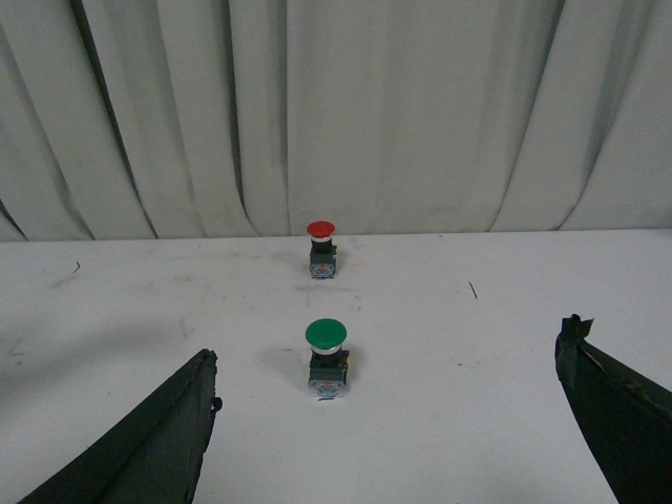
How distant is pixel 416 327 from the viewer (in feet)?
1.66

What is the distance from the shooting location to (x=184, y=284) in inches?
23.65

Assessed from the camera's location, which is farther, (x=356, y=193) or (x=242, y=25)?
(x=356, y=193)

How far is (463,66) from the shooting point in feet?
1.78

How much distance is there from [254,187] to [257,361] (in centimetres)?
29.4

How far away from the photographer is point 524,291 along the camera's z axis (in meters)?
0.56

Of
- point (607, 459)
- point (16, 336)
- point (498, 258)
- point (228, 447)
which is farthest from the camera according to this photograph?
point (498, 258)

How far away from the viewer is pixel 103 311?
0.55 metres

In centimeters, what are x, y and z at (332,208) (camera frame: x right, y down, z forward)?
(-0.7, -7.8, 67.2)

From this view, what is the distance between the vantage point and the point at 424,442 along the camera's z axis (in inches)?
14.65

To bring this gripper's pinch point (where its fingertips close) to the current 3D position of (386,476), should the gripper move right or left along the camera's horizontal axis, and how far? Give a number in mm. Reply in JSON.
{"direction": "right", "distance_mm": 34}

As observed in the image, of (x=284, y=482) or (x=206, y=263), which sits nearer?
(x=284, y=482)

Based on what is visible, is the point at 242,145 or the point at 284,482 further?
the point at 242,145

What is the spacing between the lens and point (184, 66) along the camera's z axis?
537 mm

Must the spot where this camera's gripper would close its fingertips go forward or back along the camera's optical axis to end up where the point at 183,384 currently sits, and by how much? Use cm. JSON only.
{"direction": "back", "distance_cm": 1.7}

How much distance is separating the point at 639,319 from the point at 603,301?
4.4 centimetres

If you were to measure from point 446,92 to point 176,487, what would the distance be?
580mm

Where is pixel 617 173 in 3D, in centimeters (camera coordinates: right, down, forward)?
(43.2, -12.8, 63.5)

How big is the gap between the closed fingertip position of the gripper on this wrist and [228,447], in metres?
0.33

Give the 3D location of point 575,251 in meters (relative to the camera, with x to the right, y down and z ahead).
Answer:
(0.373, -0.009, 0.648)

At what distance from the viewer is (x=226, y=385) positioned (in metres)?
0.43

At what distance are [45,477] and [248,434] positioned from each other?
17.1 cm

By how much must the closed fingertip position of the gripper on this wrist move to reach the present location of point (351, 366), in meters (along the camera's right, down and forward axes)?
(0.008, 0.097, 0.352)

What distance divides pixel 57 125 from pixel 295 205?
35.9 centimetres

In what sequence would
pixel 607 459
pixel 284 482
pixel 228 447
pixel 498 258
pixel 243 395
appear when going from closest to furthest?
pixel 607 459
pixel 284 482
pixel 228 447
pixel 243 395
pixel 498 258

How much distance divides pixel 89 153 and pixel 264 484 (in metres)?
0.54

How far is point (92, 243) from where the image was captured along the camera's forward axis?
2.354 feet
